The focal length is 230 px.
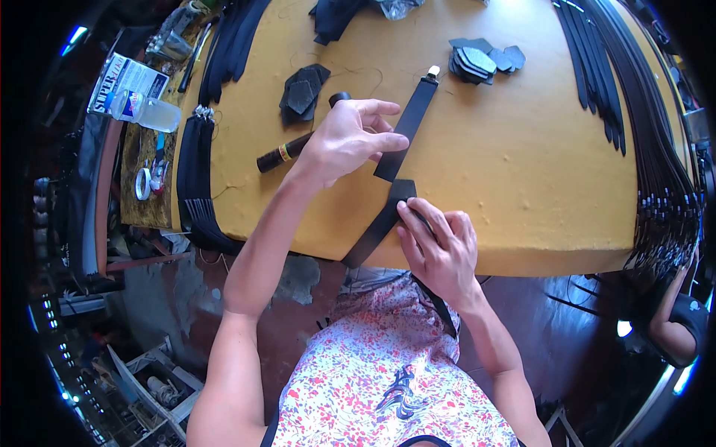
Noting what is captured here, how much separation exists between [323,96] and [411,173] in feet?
0.562

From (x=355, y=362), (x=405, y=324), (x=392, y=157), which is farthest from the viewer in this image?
(x=405, y=324)

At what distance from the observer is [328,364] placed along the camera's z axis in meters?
0.268

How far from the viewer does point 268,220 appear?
0.751 feet

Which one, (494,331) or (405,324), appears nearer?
(494,331)

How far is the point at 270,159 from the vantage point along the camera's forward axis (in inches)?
11.74

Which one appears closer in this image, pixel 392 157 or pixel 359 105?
pixel 359 105

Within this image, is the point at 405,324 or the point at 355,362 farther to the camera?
the point at 405,324

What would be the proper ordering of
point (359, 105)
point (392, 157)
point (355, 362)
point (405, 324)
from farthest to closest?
1. point (405, 324)
2. point (355, 362)
3. point (392, 157)
4. point (359, 105)

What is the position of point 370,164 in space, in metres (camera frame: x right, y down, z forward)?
(-0.001, -0.080, 0.299)

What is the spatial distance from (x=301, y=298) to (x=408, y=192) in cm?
110.0

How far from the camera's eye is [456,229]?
0.262m

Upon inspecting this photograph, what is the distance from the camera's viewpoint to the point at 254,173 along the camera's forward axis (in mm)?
322

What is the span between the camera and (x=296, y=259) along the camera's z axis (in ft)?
3.853

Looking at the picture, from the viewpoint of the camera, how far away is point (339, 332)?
366 mm

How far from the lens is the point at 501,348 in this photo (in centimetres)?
29.7

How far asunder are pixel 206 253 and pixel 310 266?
775 millimetres

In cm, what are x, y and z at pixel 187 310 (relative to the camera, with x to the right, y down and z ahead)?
(-153.0, 71.8, 136.3)

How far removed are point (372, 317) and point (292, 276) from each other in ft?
2.936

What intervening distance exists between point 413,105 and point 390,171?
9.6cm

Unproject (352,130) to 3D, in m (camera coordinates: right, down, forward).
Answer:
(-0.018, -0.092, 0.211)

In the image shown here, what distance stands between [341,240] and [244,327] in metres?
0.187

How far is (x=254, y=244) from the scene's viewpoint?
0.239 m
